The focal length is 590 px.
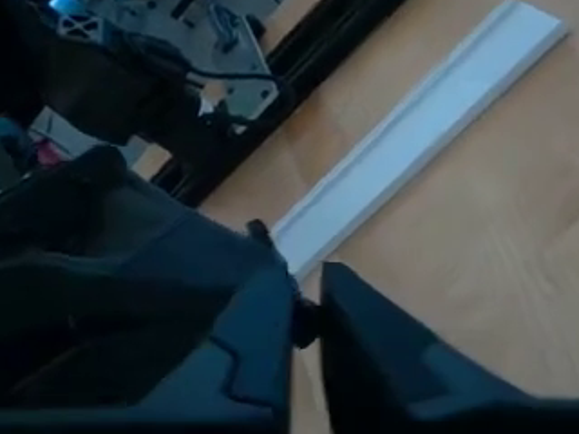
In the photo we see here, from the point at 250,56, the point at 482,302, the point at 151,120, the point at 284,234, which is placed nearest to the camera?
the point at 482,302

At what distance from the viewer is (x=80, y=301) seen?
140mm

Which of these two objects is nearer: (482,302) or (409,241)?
(482,302)

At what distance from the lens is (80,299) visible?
140mm

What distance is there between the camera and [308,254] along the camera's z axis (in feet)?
1.228

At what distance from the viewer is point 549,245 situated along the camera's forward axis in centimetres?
27.1

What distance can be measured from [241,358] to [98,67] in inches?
15.44

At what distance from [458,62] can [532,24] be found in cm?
4.6

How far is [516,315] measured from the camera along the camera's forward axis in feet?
0.872

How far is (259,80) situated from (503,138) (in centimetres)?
23.0

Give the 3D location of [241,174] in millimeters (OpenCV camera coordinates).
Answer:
(-41, -36, 488)

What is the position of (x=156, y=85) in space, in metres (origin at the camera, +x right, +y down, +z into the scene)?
(-0.104, -0.102, 0.447)

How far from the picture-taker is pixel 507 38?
0.346 meters

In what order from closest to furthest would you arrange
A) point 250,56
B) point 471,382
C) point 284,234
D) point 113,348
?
point 471,382, point 113,348, point 284,234, point 250,56

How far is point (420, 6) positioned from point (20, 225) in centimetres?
35.8

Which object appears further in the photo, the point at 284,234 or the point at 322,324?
the point at 284,234

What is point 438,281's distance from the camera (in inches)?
11.94

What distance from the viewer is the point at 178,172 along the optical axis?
1.729ft

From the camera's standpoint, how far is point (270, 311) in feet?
0.270

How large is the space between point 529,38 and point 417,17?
0.343 ft

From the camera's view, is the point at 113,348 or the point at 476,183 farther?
the point at 476,183

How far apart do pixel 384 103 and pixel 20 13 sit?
0.270 m

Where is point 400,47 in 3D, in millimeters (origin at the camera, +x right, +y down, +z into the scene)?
(78, -120, 416)
